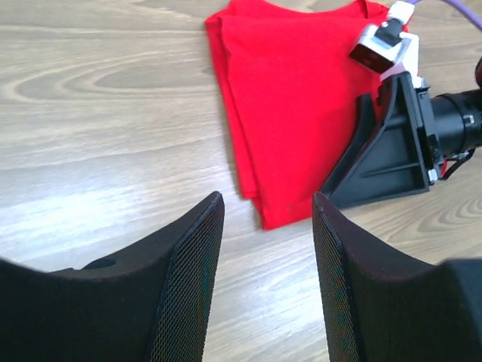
Input: How far does the arm still need to advance before the fingertips are even with the red cloth located at (288, 78)? (Unit: mm) A rough figure will do.
Output: 205
Input: If I wanted my jaws lined up with the red cloth located at (288, 78), how far would I slide sideways? (Unit: mm) A rough figure will do. Count right as positive.
Output: 15
